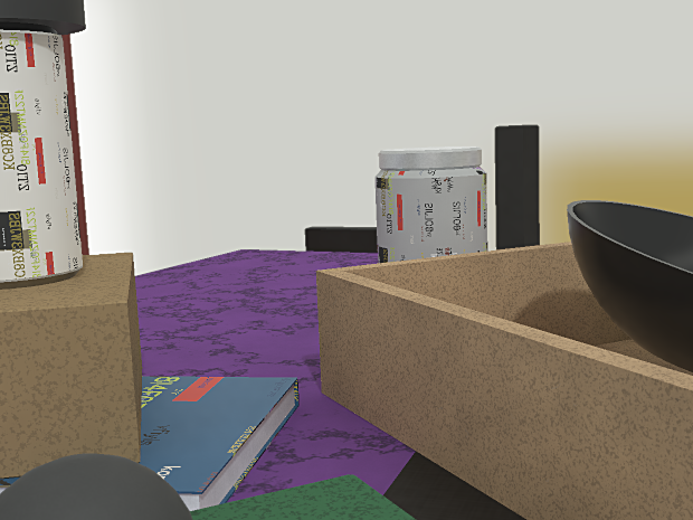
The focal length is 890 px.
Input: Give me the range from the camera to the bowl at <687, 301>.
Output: approx. 37.4 cm
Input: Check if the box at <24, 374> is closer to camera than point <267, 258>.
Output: yes
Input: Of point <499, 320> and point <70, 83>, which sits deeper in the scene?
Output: point <70, 83>
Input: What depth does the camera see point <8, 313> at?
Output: approx. 37.0 cm
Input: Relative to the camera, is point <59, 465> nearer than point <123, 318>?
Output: yes
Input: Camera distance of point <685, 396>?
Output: approx. 27.3 cm
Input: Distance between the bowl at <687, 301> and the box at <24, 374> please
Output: approx. 28.0 cm
